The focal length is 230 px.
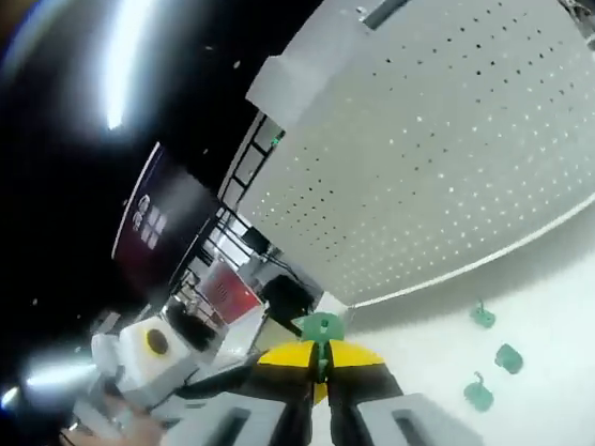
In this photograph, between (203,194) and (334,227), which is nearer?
(334,227)

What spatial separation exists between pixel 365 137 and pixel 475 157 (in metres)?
0.152

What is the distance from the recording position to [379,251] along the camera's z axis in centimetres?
38.5

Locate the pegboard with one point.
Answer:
(464, 154)

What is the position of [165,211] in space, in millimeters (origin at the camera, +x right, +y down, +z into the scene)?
(-450, -45, 675)

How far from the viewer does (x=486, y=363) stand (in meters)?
0.162

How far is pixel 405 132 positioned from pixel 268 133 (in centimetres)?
394.5

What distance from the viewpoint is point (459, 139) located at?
0.213 metres

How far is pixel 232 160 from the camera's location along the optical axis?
4516 millimetres

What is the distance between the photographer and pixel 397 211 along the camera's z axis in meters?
0.320

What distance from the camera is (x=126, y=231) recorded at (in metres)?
0.721

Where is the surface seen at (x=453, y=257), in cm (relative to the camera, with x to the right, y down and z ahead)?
(26.0, 5.5, 31.1)

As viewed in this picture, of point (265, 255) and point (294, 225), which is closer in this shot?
point (294, 225)

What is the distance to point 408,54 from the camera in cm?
18.5

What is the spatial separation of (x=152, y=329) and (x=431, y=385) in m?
0.334

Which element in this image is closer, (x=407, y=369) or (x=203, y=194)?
(x=407, y=369)

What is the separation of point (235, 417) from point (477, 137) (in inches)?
12.84

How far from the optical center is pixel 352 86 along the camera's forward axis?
24.3 cm
